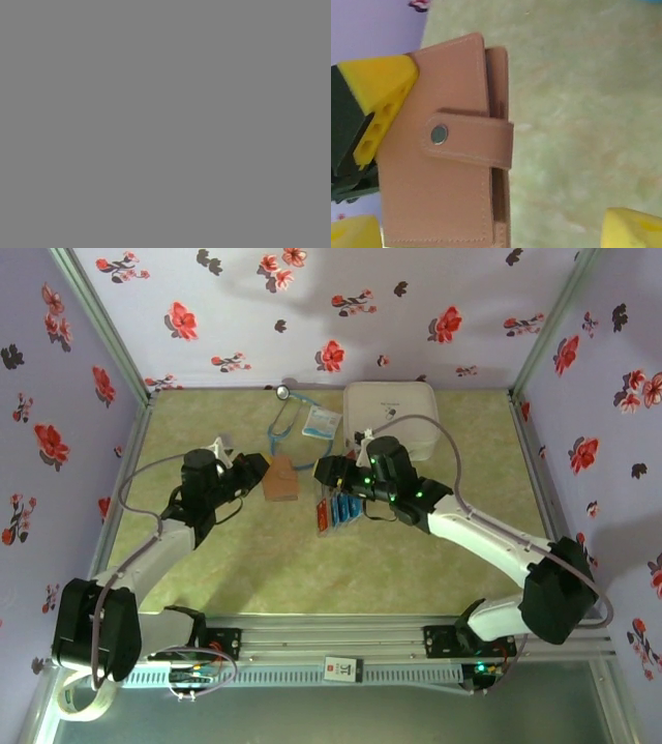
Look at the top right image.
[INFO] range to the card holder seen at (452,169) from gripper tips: 0.09 metres
